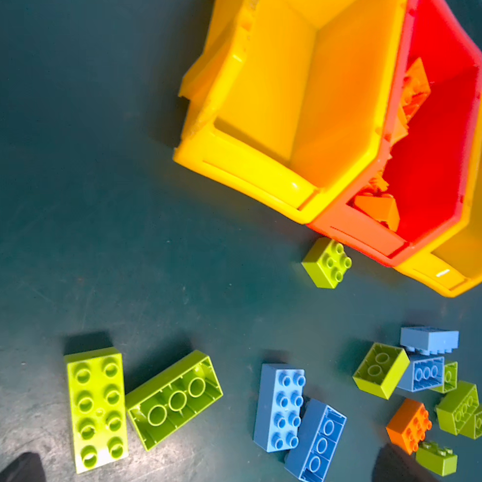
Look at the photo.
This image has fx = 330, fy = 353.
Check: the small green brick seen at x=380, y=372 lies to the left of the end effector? No
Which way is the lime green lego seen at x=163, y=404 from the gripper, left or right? Easy: left.
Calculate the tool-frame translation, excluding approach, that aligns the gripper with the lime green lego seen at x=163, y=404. The alignment correction needed for the lime green lego seen at x=163, y=404 in the tool frame is 2.6 cm left and 8.6 cm down.
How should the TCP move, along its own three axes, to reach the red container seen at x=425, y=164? In the end effector's frame, the offset from the fingertips to the red container seen at x=425, y=164 is 20.2 cm right, 3.5 cm up and 23.9 cm forward.
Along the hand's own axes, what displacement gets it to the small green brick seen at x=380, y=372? Using the gripper's own axes, the move from the fingertips to the small green brick seen at x=380, y=372 is 17.8 cm right, 14.4 cm down and 18.4 cm forward.
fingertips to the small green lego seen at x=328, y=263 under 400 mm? Yes
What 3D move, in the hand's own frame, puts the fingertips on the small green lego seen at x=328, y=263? The hand-frame displacement from the fingertips to the small green lego seen at x=328, y=263 is 11.1 cm right, 3.6 cm down and 19.5 cm forward.
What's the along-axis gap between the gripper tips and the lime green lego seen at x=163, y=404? The lime green lego seen at x=163, y=404 is 9.7 cm ahead.
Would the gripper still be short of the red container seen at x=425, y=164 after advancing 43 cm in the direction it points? No
